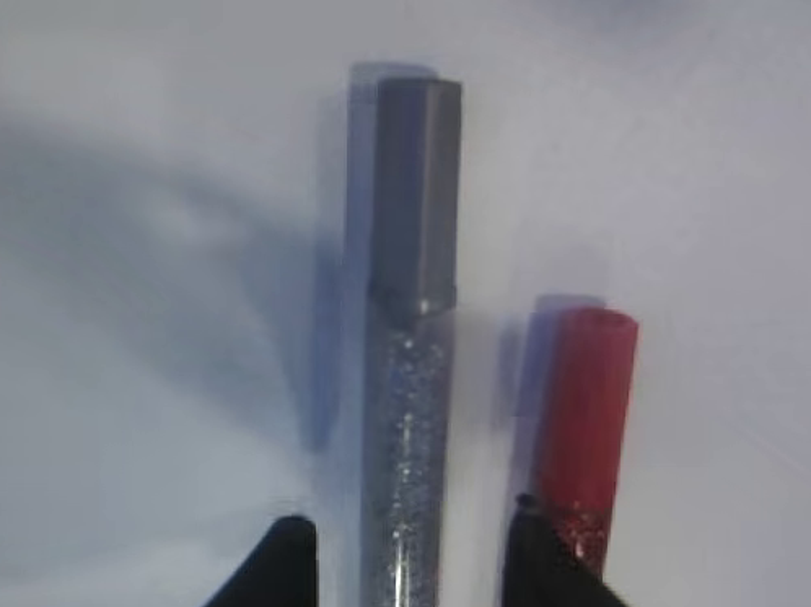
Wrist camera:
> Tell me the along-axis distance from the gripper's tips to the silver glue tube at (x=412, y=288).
About 2.0 centimeters.
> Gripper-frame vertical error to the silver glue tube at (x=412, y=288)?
Up by 3.9 centimeters.
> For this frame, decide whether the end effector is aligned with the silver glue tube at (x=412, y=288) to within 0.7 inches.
No.
